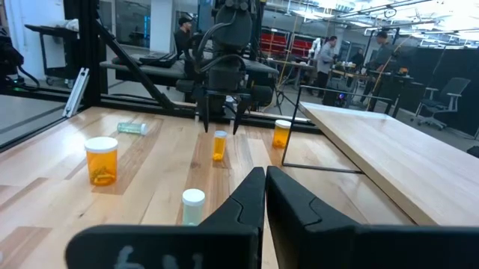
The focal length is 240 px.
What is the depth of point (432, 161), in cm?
28.4
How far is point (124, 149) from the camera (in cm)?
49.7
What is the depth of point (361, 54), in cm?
453.8
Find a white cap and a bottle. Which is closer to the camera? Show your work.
White cap: pixel (103, 144), depth ≈ 36.3 cm
Bottle: pixel (133, 128), depth ≈ 58.0 cm
Depths: 36.3 < 58.0
Closer to the camera: white cap
